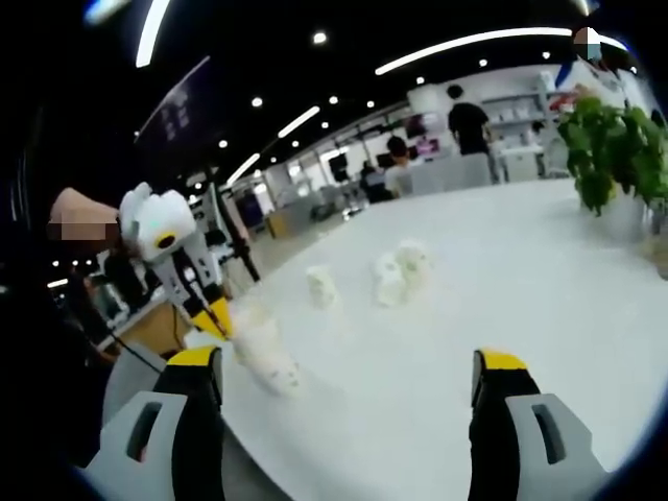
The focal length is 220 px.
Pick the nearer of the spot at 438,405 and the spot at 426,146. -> The spot at 438,405
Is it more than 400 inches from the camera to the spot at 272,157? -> No
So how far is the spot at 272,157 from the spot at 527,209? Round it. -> Approx. 213 inches
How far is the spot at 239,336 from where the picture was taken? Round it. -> Approx. 9 inches
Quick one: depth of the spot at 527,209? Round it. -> Approx. 20 inches
